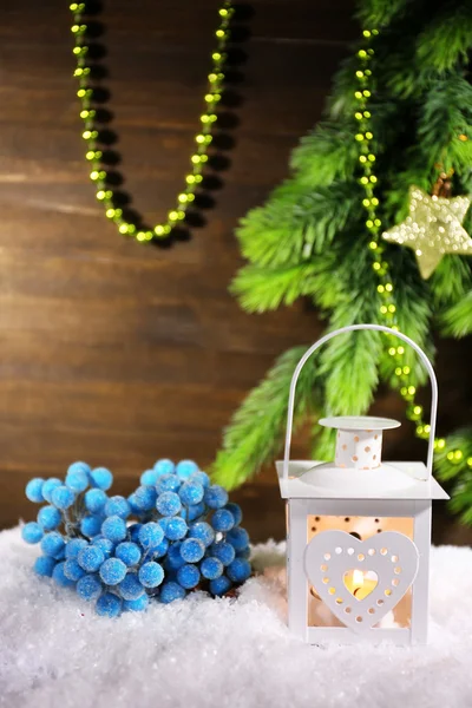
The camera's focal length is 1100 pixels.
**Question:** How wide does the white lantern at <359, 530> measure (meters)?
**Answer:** 0.081

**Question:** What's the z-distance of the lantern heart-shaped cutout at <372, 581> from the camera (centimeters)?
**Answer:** 65.8

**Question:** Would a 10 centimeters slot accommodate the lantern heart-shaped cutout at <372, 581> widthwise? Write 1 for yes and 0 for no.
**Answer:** 1

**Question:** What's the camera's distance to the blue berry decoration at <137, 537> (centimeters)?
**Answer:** 66.2

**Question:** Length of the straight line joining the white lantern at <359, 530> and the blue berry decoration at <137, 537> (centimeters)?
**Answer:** 13.4

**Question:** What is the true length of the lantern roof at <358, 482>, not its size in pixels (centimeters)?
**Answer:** 9.5

